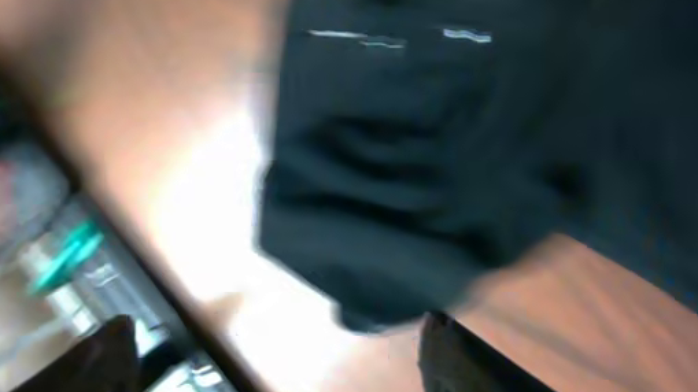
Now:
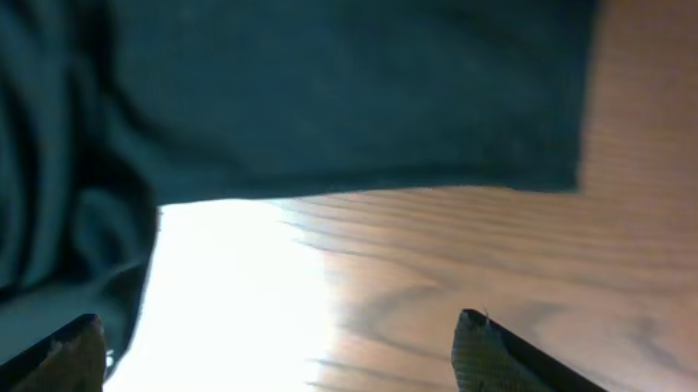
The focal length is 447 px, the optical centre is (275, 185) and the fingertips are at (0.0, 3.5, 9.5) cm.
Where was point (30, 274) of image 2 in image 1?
[441, 223]
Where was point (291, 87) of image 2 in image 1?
out of view
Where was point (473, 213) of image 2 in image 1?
out of view
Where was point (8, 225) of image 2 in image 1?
[465, 172]
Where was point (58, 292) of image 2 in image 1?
[446, 255]
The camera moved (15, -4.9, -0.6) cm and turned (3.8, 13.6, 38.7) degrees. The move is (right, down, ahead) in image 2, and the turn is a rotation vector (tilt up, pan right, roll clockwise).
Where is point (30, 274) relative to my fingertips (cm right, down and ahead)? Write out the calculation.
Match in image 1: (441, 223)
Lens distortion: small
Corrected for the turn = (441, 223) rotated by (-3.8, -13.6, -38.7) degrees = (333, 175)
Disparity in x = 333 - 30 = 303 px
Pixels from centre = 333 - 275 = 58 px
Depth = (focal length × move right - pixels from centre × move ahead) / disparity = (447 × 15 - 58 × (-0.6)) / 303 = (6705 - (-34.8)) / 303 = 6739.8 / 303 = 22.2 cm
Right of the camera ≈ -12.3 cm
Down from the camera ≈ 4.5 cm
From the fingertips = (right, down, depth) - fingertips = (-12.3, 4.5, 22.2) - (0.0, 3.5, 9.5) = (-12.3, 1.0, 12.7) cm
Would the fingertips close on that exact spot? no
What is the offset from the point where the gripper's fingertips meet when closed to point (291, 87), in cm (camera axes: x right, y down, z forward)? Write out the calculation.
Match in image 1: out of view, so can't triangulate
Depth by eye ≈ 24.2 cm
Right of the camera = (x - centre x) × depth / focal length = (291 - 275) × 24.2 / 447 = 0.9 cm
Down from the camera = (y - centre y) × depth / focal length = (87 - 185) × 24.2 / 447 = -5.3 cm
From the fingertips = (right, down, depth) - fingertips = (0.9, -5.3, 24.2) - (0.0, 3.5, 9.5) = (0.9, -8.8, 14.7) cm
Would the fingertips close on that exact spot? no
